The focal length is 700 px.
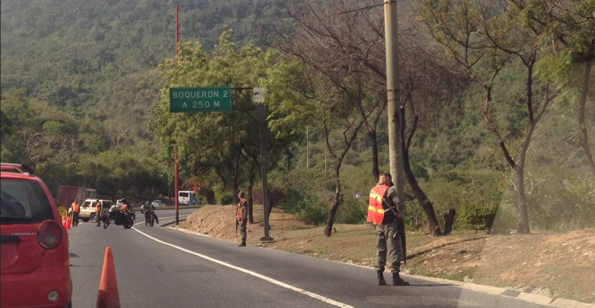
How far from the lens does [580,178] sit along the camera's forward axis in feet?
80.9

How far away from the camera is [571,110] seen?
1602cm

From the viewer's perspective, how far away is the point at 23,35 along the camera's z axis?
244 inches

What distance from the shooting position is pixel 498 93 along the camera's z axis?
34.2 meters

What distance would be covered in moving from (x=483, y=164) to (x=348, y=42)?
2067cm

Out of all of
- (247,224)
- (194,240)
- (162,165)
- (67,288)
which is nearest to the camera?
(67,288)

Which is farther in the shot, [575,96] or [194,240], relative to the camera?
[194,240]

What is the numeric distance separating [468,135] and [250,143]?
17.2 m

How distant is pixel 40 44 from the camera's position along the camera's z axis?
27.6ft

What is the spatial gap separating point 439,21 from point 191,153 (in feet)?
69.4

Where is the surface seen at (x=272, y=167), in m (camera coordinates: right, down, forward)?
(-1.28, 0.67, 35.78)

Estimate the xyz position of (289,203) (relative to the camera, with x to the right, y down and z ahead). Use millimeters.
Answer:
(-442, 2770, 39281)

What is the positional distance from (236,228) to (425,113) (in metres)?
11.4

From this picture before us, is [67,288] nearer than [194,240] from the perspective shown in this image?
Yes

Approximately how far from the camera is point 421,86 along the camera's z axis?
18781mm

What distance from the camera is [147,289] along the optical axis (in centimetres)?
1178

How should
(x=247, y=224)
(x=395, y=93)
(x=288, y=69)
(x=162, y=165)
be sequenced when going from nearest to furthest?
1. (x=395, y=93)
2. (x=288, y=69)
3. (x=247, y=224)
4. (x=162, y=165)

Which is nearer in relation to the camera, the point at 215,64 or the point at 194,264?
the point at 194,264

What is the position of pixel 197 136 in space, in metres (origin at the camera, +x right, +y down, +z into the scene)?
(-4.51, -0.81, 31.73)

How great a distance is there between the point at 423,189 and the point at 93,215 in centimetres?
2739

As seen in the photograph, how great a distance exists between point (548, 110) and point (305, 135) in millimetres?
13976

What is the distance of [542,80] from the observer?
622 inches

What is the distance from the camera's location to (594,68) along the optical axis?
48.2ft
